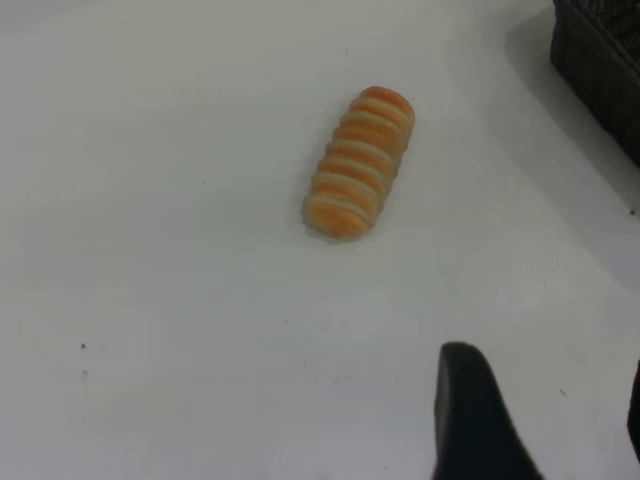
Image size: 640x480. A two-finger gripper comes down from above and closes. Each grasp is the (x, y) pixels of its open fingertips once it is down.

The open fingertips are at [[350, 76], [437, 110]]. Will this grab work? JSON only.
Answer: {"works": false, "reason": "misses"}

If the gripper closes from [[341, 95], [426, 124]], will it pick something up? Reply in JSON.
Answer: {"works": false, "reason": "off_balance"}

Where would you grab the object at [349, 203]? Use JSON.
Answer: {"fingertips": [[313, 150], [405, 187]]}

